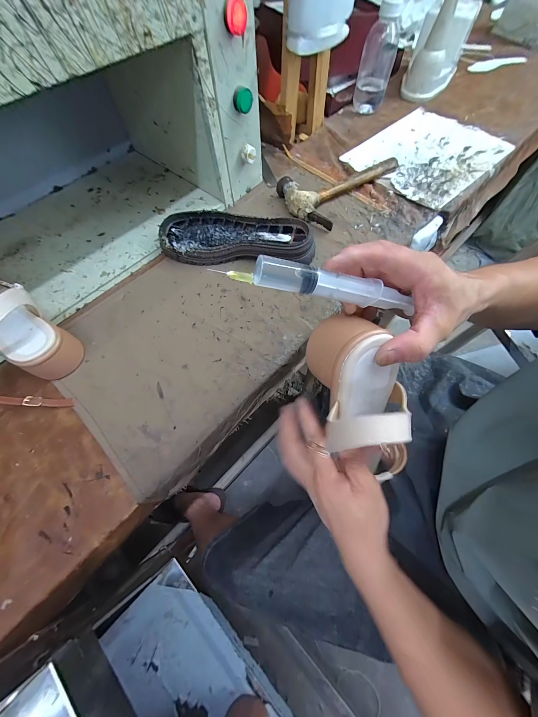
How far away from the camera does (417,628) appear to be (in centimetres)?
21.5

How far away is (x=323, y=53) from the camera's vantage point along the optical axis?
0.429m

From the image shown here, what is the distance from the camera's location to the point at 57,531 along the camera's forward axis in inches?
10.87

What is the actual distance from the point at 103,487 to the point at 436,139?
863 mm

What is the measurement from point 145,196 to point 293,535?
66.7 centimetres

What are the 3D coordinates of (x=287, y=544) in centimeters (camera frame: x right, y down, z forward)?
(2.8, 27.8, 37.6)

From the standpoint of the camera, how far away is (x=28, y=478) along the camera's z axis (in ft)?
0.976

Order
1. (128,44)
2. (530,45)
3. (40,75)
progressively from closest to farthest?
(40,75) < (128,44) < (530,45)

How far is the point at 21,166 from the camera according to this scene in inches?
18.78

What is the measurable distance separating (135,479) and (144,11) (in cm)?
49.9

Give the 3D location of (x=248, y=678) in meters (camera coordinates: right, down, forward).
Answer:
(-0.033, 0.505, 0.395)

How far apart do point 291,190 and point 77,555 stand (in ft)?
1.941

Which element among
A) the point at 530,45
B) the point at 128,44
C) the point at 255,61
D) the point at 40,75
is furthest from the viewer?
the point at 530,45

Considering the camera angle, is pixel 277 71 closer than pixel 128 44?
No

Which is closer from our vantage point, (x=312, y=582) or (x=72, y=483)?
(x=72, y=483)

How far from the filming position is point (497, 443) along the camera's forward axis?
11.31 inches

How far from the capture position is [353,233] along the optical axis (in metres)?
0.444

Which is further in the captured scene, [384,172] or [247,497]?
[247,497]

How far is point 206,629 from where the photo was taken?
16.62 inches

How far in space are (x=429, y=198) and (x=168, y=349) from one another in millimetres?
533

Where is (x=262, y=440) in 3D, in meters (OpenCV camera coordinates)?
(-0.022, 0.280, 0.855)

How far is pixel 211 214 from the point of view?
44.1 cm

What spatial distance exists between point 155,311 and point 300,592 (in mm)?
453
